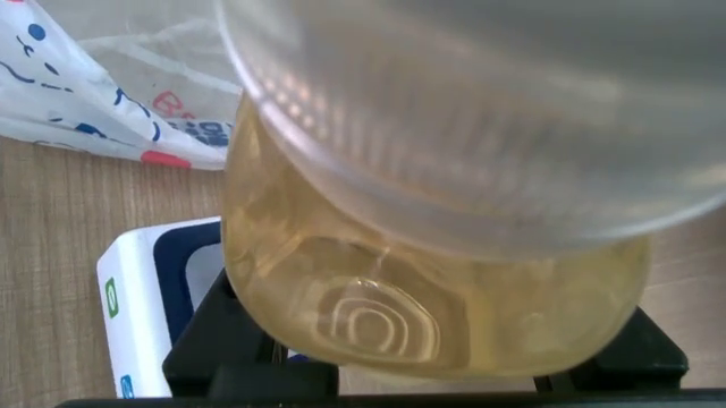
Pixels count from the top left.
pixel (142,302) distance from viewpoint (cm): 16.8
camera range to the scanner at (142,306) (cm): 16.8
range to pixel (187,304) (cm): 17.5
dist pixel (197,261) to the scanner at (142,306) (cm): 3.1
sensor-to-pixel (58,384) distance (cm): 17.9
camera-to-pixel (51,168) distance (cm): 21.1
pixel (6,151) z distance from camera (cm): 20.3
